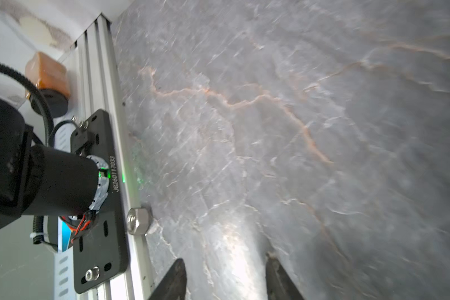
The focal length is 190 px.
pointing line of jaws within 4 cm of the silver nut near (138, 219)
Answer:
No
Can you tell how far the silver nut near (138, 219) is from the camera?
Answer:
18.2 cm
